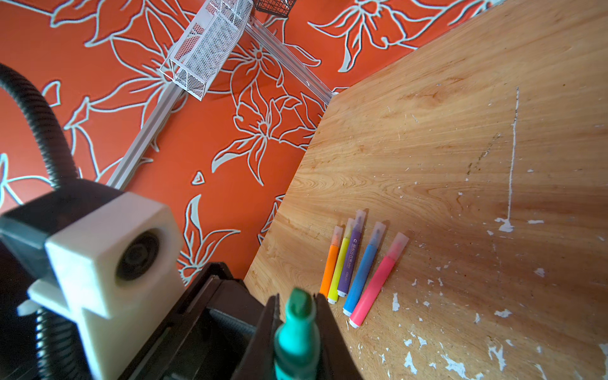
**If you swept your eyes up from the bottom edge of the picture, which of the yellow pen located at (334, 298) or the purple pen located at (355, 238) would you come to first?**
the yellow pen

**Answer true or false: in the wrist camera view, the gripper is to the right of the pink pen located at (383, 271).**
false

